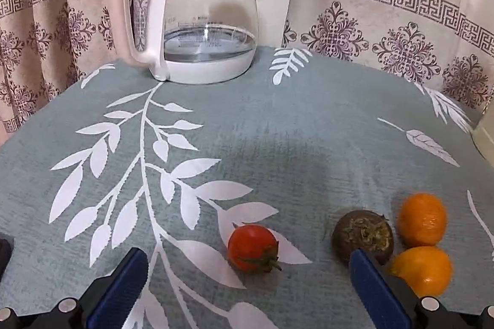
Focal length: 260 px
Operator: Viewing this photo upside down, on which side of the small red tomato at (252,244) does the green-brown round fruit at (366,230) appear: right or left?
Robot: Left
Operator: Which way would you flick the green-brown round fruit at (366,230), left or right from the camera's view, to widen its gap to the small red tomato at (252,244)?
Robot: Right
